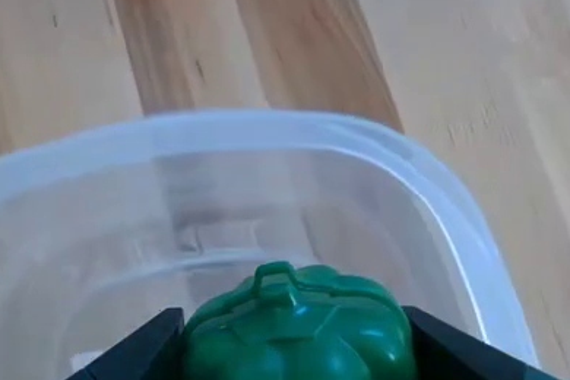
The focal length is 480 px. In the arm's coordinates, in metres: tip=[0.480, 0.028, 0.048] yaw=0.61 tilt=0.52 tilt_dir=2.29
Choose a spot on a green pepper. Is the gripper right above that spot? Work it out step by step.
Green pepper: pixel (298, 379)
Going straight down, the gripper lands at: (295, 331)
Error right in the picture ≈ -0.001 m
Error up in the picture ≈ -0.008 m
Picture right, in the arm's axes = (cos(yaw), sin(yaw)) = (cos(0.61), sin(0.61)) = (0.820, 0.573)
Picture up, in the arm's axes = (-sin(yaw), cos(yaw)) = (-0.573, 0.820)
Move = error right * picture right + error up * picture up = -0.001 * (0.820, 0.573) + (-0.008) * (-0.573, 0.820) = (0.004, -0.007) m
New position = tip + move = (0.480, 0.028) + (0.004, -0.007) = (0.484, 0.021) m
Length of the move = sqrt(0.004^2 + (-0.007)^2) = 0.008 m
Lined up (within 0.02 m)? 0.008 < 0.02, so yes
